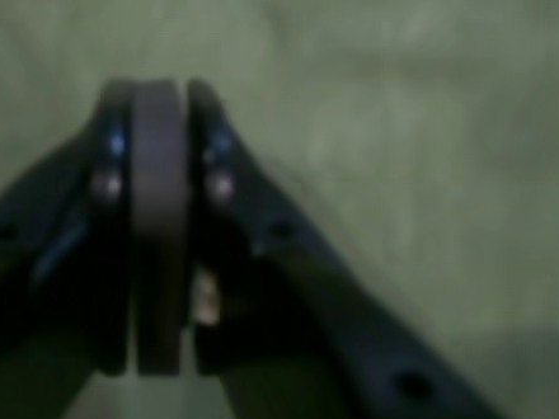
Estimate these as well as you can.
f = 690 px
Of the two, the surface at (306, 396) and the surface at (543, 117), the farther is the surface at (543, 117).
